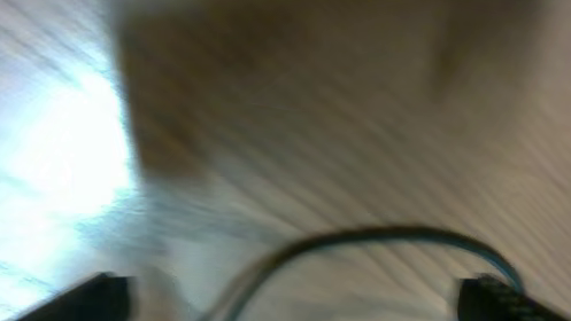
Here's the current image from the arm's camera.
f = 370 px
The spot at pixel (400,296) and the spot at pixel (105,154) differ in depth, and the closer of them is the spot at pixel (105,154).
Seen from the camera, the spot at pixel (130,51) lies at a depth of 11.5 cm.
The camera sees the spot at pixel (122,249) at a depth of 14.3 cm.
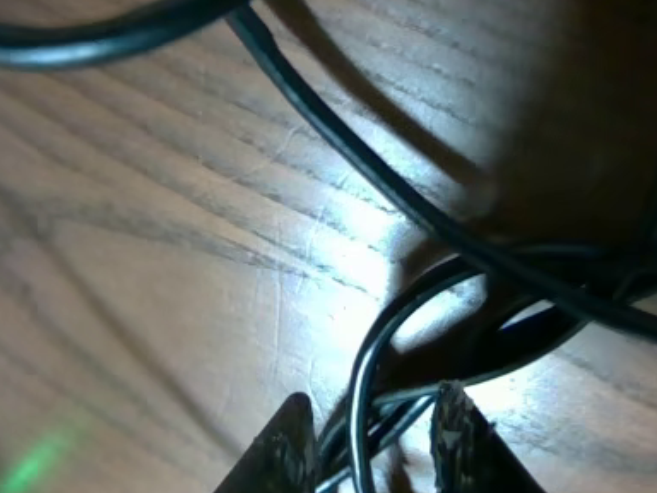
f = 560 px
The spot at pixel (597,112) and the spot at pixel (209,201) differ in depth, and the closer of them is the spot at pixel (597,112).
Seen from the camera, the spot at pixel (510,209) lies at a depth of 9.9 cm.
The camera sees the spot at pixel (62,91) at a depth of 12.9 cm.
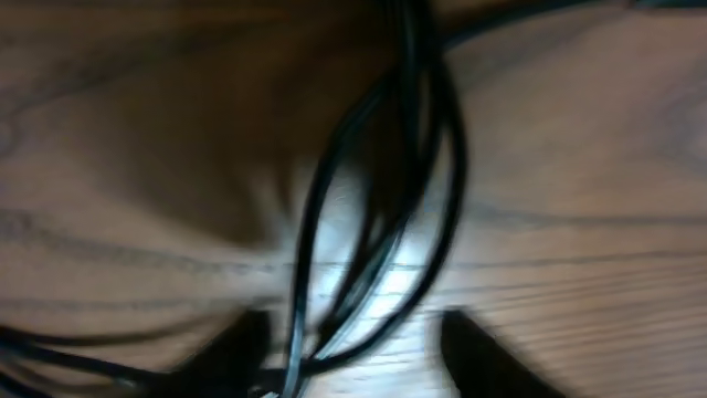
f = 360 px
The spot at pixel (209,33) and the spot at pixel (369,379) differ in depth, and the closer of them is the spot at pixel (209,33).
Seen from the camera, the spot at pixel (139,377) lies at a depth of 13.0 cm.
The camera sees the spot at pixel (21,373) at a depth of 12.6 cm.
